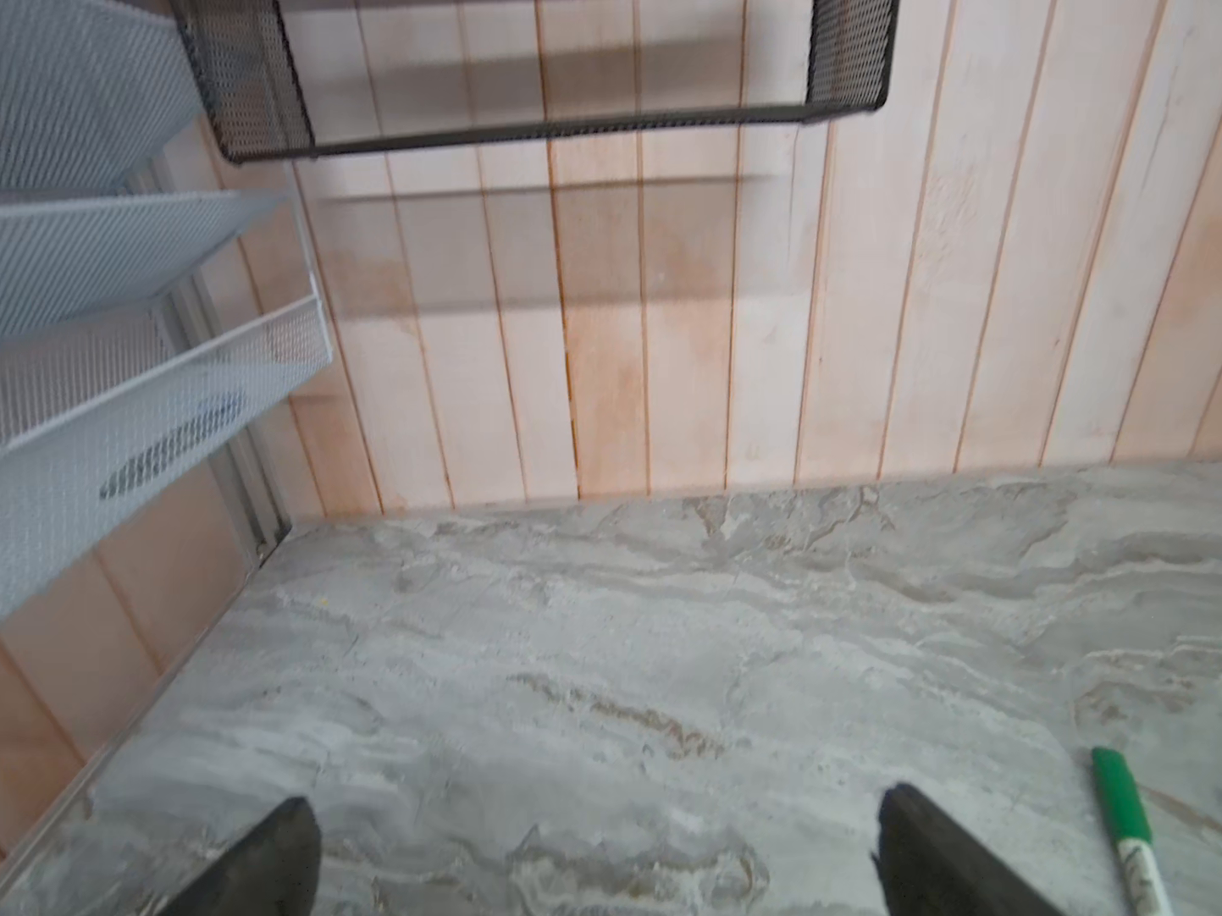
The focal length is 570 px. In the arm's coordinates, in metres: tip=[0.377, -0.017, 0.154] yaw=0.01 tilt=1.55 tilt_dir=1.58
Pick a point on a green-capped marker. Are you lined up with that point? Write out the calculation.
Green-capped marker: at (1149, 896)
Where the gripper would land if lowered vertically: below the image
Error right in the image ≈ 0.195 m
Error up in the image ≈ 0.060 m
Image right, in the arm's axes = (cos(yaw), sin(yaw)) = (cos(0.01), sin(0.01)) = (1.000, 0.010)
Image up, in the arm's axes = (-sin(yaw), cos(yaw)) = (-0.010, 1.000)
Move = error right · image right + error up · image up = 0.195 · (1.000, 0.010) + 0.060 · (-0.010, 1.000) = (0.194, 0.062) m
Target = tip + move = (0.377, -0.017) + (0.194, 0.062) = (0.571, 0.045) m
Length of the move = √(0.194² + 0.062²) = 0.204 m
Lined up (within 0.02 m)? 0.204 ≥ 0.02, so no
